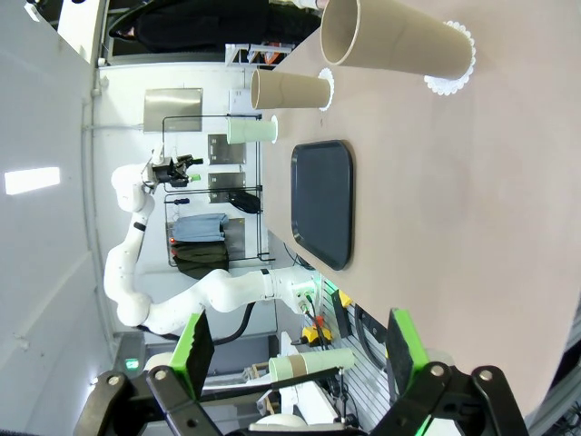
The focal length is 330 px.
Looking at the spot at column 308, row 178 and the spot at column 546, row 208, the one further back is the spot at column 308, row 178.
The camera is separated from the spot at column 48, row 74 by 234.2 cm.
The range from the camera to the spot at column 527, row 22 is 21.2 cm.
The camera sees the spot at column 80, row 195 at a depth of 347.3 cm.
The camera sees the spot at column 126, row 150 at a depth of 392.8 cm.
